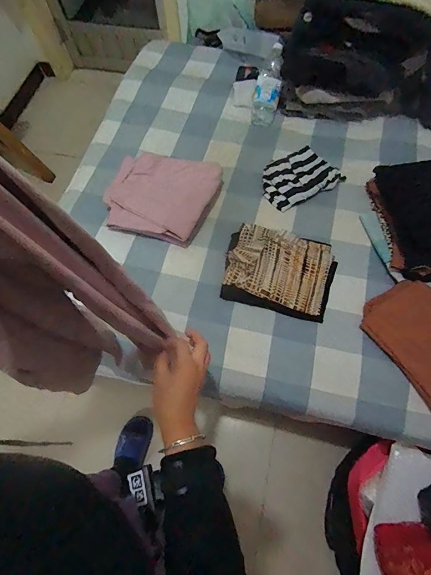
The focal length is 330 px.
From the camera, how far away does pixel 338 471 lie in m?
1.07

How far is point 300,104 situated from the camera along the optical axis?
1.02 m

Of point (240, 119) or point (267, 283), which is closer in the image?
point (267, 283)

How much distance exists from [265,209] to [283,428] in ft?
2.45

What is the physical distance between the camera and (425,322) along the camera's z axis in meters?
0.75

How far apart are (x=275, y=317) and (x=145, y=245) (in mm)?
390

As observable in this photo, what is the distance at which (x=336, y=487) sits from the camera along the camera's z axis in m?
1.03

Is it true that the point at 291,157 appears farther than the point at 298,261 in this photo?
Yes

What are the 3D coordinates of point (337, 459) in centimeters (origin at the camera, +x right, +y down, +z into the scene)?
(40.4, 56.9, 107.9)

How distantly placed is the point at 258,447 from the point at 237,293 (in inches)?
25.65

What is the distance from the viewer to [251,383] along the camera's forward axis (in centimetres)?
75.8

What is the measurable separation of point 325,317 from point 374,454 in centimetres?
38.6

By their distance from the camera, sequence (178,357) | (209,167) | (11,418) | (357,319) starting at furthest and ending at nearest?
(11,418) → (209,167) → (357,319) → (178,357)

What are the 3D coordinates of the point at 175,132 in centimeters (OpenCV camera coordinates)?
(-12.8, -49.9, 105.0)

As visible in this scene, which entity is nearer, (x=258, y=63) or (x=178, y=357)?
(x=178, y=357)

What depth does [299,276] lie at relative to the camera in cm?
80.9

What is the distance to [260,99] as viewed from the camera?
1033 millimetres

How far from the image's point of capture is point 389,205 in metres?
0.86

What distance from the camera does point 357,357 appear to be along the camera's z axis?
0.74 m

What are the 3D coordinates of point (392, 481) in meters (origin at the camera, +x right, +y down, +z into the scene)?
(0.420, 0.461, 0.773)

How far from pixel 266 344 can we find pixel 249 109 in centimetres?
77.4

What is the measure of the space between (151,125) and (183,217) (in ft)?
1.41

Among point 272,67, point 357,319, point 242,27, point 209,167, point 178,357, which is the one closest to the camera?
point 178,357
